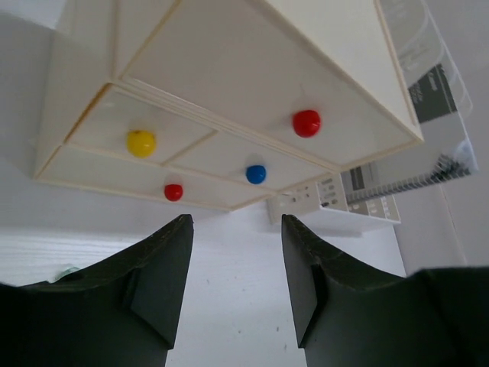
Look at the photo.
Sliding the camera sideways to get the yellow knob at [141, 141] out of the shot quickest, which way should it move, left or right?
Right
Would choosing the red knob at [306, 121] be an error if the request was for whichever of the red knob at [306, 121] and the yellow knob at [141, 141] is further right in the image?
No
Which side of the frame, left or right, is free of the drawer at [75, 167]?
Right
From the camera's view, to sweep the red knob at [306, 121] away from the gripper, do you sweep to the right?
Yes
